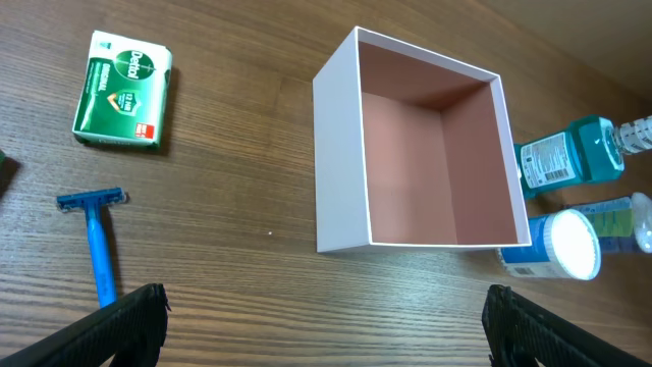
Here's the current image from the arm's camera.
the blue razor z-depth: 236 millimeters
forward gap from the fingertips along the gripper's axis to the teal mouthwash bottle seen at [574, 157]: 287 millimeters
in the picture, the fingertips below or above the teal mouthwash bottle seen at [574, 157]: below
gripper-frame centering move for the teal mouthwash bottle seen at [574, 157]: 289 millimeters right, 68 millimeters down
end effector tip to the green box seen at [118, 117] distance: 232 millimeters
